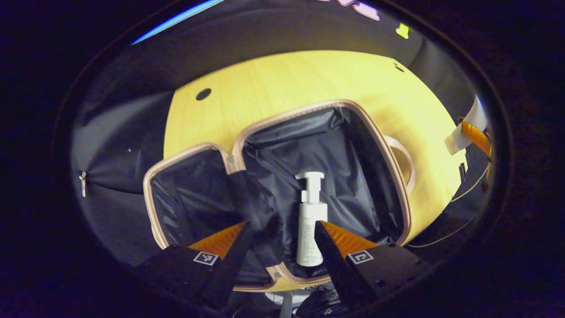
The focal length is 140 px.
Operator: What's the depth of the yellow wooden counter at (287, 84) in this frame? (Unit: cm)
Robot: 33 centimetres
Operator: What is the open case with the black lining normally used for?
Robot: Carrying belongings when travelling
Operator: Camera distance of the white pump bottle at (310, 221)? (Unit: cm)
Robot: 20 centimetres
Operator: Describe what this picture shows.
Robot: A gripper with orange fingers reaches over an open, black-lined case on a light wooden table, with a white pump bottle between its fingers.
Operator: How far is the yellow wooden counter at (287, 84) located from the white pump bottle at (310, 221)? (Unit: cm)
Robot: 37 centimetres
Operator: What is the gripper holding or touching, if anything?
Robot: It appears to be holding, or about to hold, a white pump bottle.
Operator: Depth to the point at (202, 100), please. (Unit: cm)
Robot: 33 centimetres
